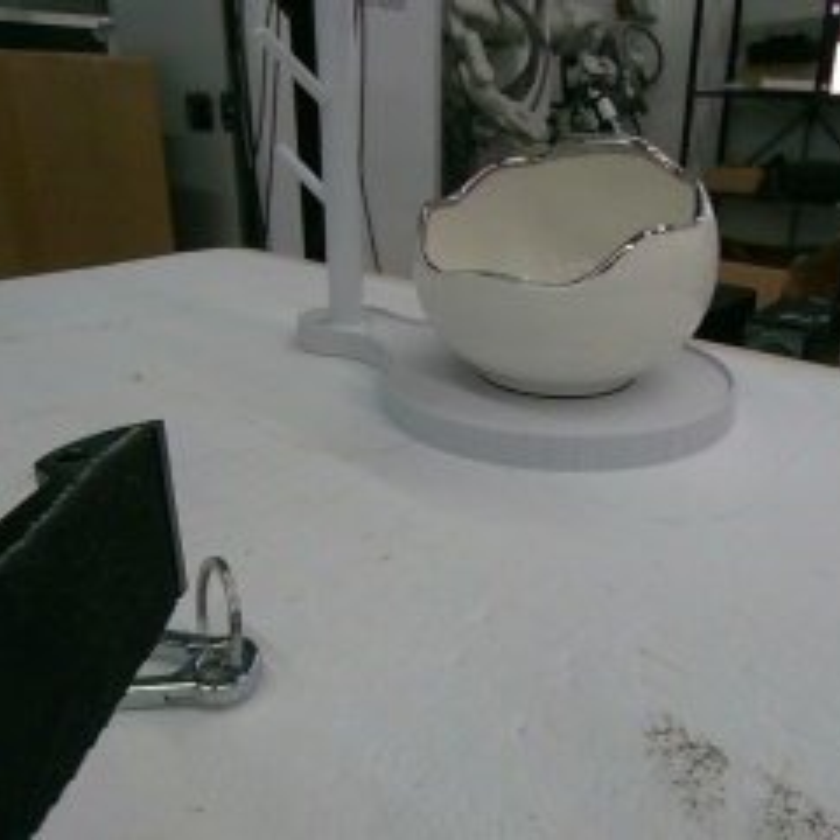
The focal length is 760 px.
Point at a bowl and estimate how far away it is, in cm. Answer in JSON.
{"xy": [614, 222], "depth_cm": 35.9}
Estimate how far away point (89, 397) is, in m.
0.371
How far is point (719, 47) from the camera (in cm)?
304.7
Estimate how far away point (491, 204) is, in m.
0.375
